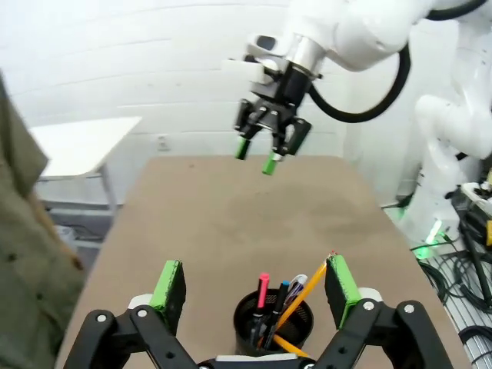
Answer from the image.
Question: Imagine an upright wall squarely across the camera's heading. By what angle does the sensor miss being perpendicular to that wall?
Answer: 59°

